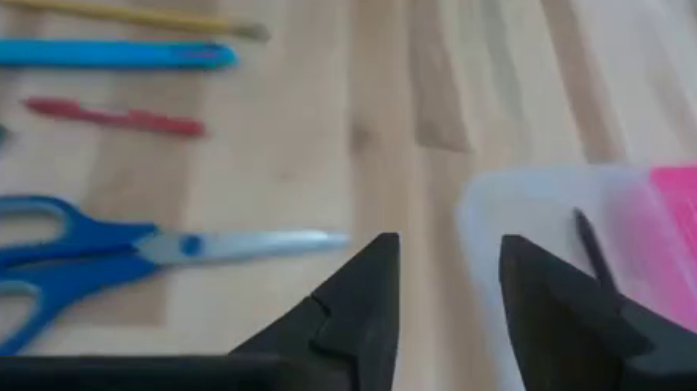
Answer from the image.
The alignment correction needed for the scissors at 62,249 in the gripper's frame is 16.2 cm to the left and 5.6 cm down.
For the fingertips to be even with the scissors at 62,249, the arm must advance 9.8 cm.
